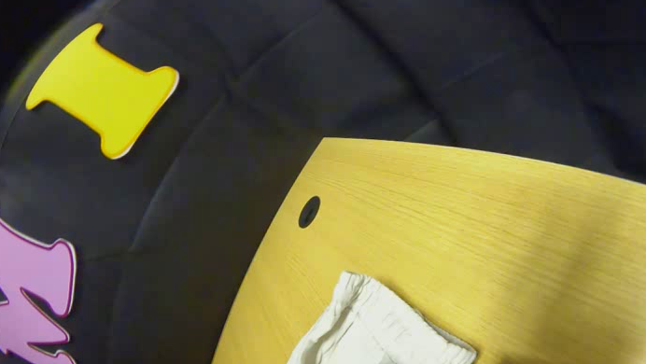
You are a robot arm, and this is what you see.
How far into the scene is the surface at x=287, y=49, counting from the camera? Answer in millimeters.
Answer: ~524 millimeters
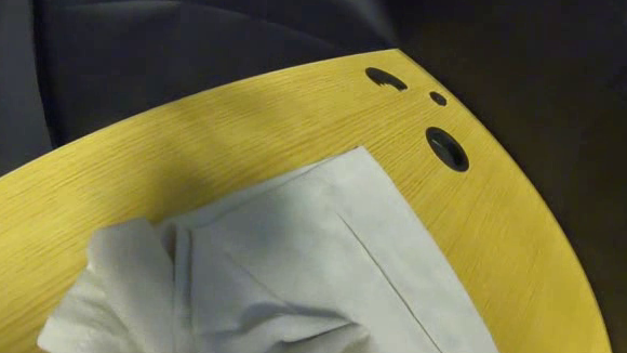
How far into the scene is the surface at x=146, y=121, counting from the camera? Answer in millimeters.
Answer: ~185 millimeters
